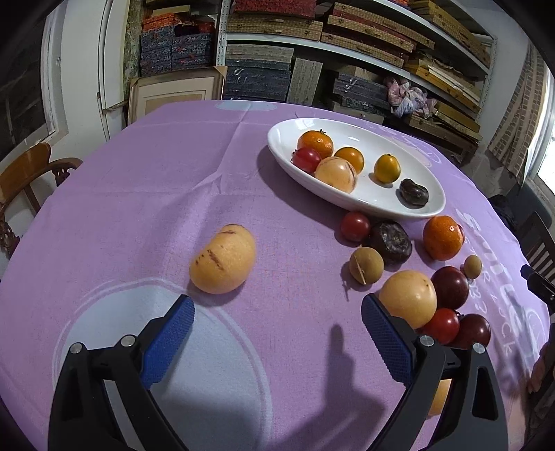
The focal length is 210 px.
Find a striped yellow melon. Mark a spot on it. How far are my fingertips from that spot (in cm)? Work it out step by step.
Where the fingertips would meet: pixel (278, 291), depth ~ 13.1 cm
Striped yellow melon: pixel (222, 259), depth ~ 11.8 cm
Ahead = object depth - fingertip depth = 11.8 - 13.1 = -1.3 cm
Right of the fingertips ~ -3.2 cm
Down from the fingertips ~ -2.2 cm
Straight-line distance = sqrt(ahead**2 + right**2 + down**2) = sqrt((-1.3)**2 + (-3.2)**2 + (-2.2)**2) = 4.1 cm
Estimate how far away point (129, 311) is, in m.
0.115
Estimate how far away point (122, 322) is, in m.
0.109
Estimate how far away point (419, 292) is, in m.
0.115
